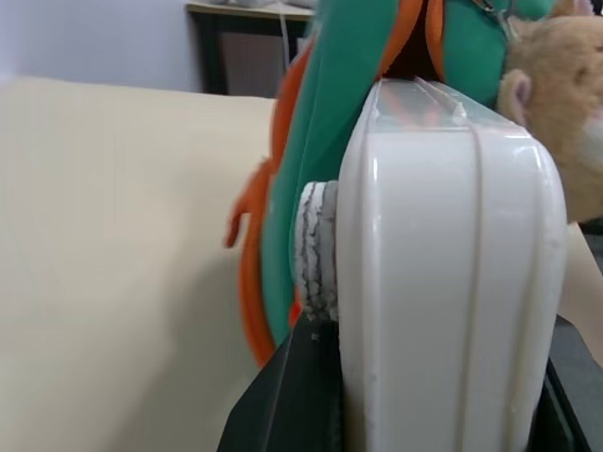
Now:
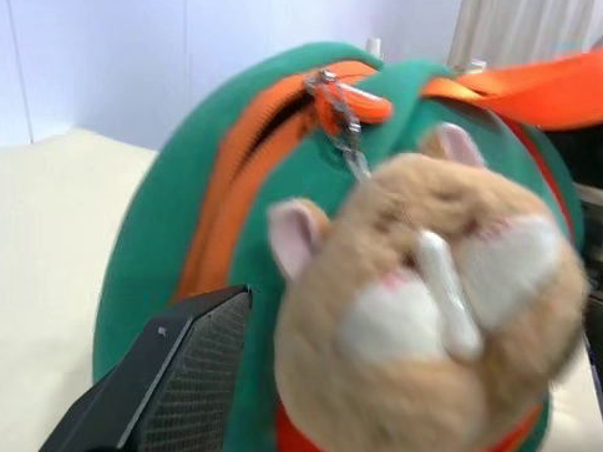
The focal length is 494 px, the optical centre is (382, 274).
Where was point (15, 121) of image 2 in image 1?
out of view
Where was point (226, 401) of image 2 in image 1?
on the gripper
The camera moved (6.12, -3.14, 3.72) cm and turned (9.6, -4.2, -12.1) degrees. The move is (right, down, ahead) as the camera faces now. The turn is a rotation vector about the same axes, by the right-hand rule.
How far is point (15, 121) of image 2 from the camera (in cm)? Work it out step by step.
Same point in image 1: out of view, so can't triangulate
Estimated depth ≈ 60.7 cm
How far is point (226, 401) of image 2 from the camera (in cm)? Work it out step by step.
Same point in image 1: it moves with the camera, so can't triangulate
Estimated depth ≈ 8.8 cm
